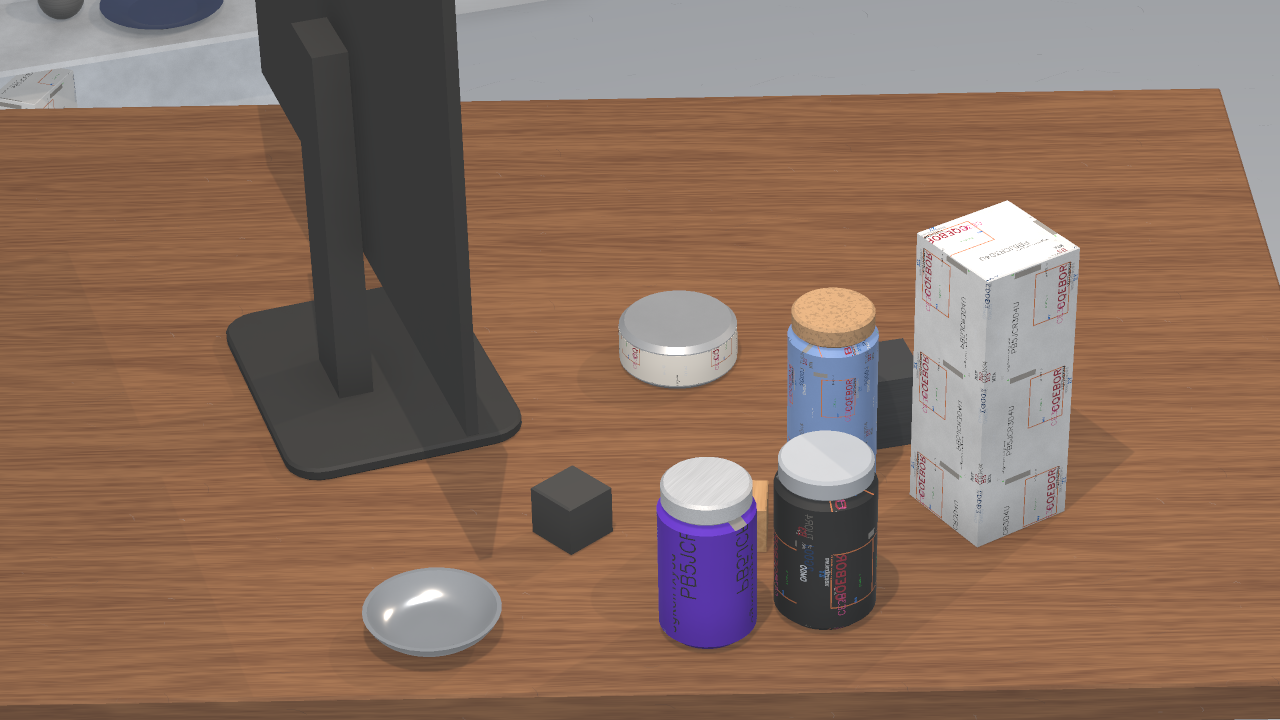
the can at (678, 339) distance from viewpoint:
2.40 meters
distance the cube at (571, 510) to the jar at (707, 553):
0.15 meters
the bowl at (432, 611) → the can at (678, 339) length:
0.32 meters
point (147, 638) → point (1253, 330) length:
0.84 meters
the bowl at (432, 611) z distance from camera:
2.18 meters
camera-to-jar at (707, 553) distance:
2.10 meters
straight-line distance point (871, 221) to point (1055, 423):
0.42 meters
